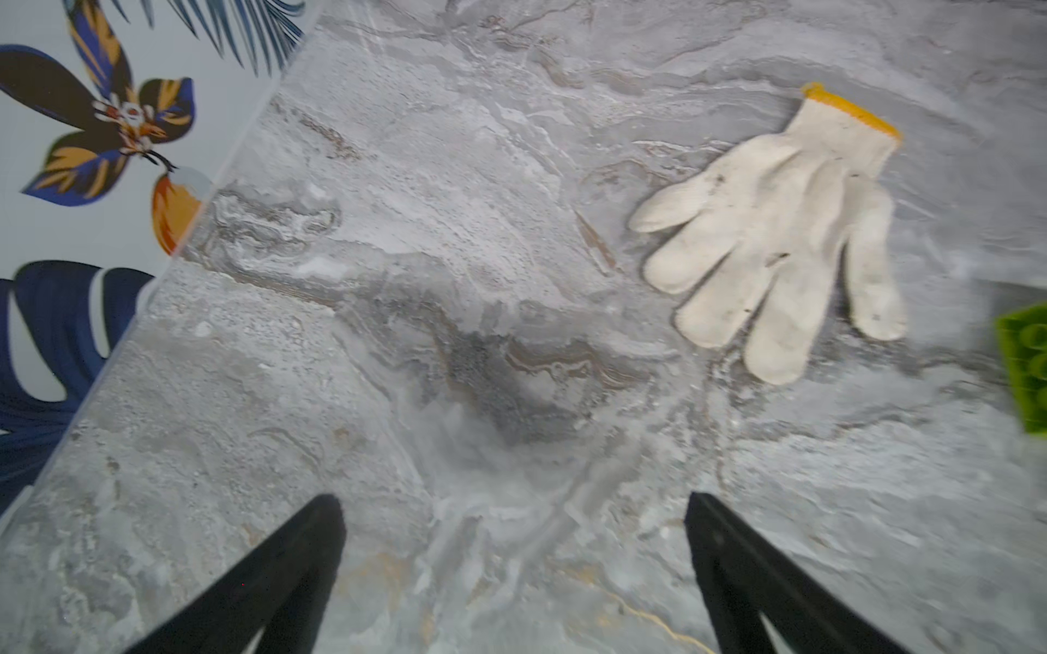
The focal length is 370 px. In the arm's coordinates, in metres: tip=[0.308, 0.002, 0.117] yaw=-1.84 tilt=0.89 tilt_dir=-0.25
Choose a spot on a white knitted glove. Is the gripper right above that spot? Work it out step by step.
White knitted glove: at (777, 237)
Spot straight below the gripper: (522, 501)
Gap right in the image ≈ 0.165 m
Gap up in the image ≈ 0.142 m
Image right, in the arm's axes = (cos(yaw), sin(yaw)) = (cos(-1.84), sin(-1.84)) = (-0.266, -0.964)
Image up, in the arm's axes = (-sin(yaw), cos(yaw)) = (0.964, -0.266)
Move = gap right × image right + gap up × image up = 0.165 × (-0.266, -0.964) + 0.142 × (0.964, -0.266) = (0.093, -0.197) m
New position = tip + move = (0.308, 0.002) + (0.093, -0.197) = (0.401, -0.195) m
Length of the move = √(0.093² + (-0.197)²) = 0.218 m
Lined up (within 0.02 m)? 0.218 ≥ 0.02, so no
